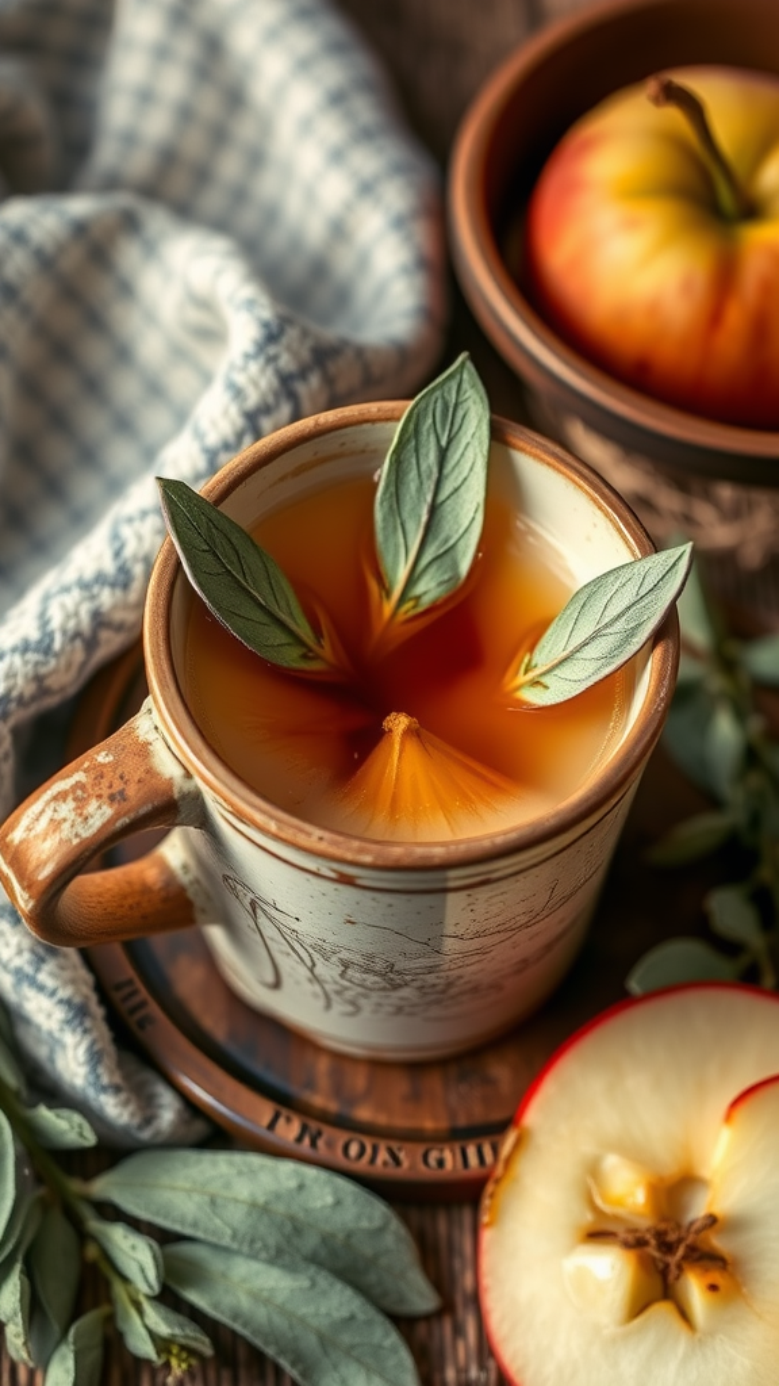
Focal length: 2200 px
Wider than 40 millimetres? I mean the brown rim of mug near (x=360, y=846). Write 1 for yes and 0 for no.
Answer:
1
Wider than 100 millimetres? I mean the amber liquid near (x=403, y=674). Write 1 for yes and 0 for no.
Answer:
0
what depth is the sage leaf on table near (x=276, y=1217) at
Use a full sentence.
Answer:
The sage leaf on table near (x=276, y=1217) has a depth from the camera of 39.5 centimetres.
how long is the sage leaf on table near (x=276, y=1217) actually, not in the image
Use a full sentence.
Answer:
The true length of the sage leaf on table near (x=276, y=1217), not its pixel size, is 6.3 centimetres.
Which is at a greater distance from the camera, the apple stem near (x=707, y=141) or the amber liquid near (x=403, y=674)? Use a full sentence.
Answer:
Looking at the apple stem near (x=707, y=141) and the amber liquid near (x=403, y=674), the one further back is the apple stem.
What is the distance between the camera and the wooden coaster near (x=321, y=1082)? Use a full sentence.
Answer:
Looking through the camera, the wooden coaster near (x=321, y=1082) is about 41.5 centimetres away.
